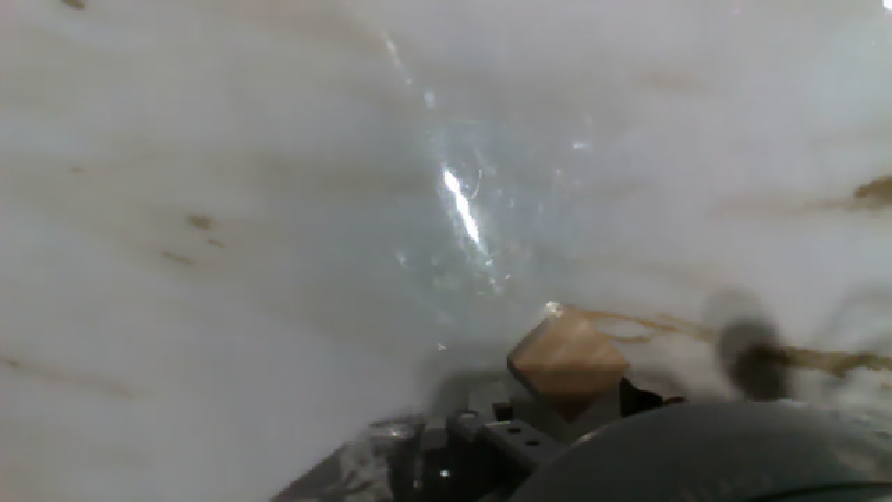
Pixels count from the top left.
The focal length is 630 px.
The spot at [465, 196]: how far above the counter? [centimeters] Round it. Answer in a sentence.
Its height is 0 centimetres.
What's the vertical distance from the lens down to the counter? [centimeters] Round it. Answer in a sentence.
The camera is at 29 centimetres.
